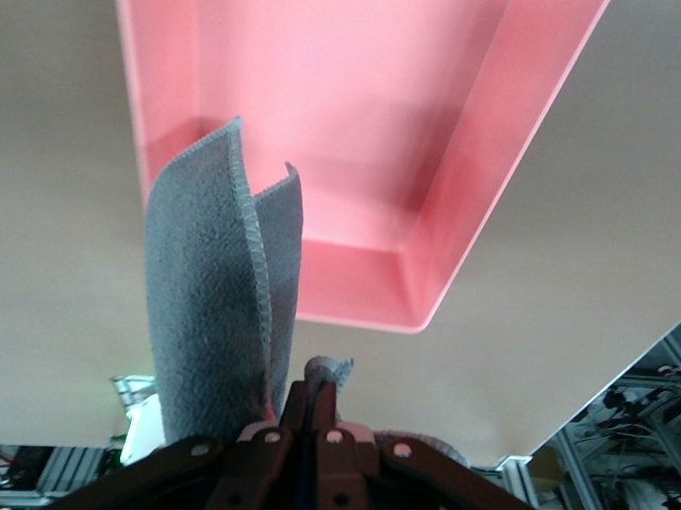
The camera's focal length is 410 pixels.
Which is further off, point [648, 66] or point [388, 368]?
A: point [388, 368]
B: point [648, 66]
Answer: A
How much distance separates the camera from point [205, 106]?
A: 22.5in
B: 13.4in
Answer: B
How far is point [196, 78] located from point [264, 409]?
A: 5.6in
B: 11.0in
Answer: B
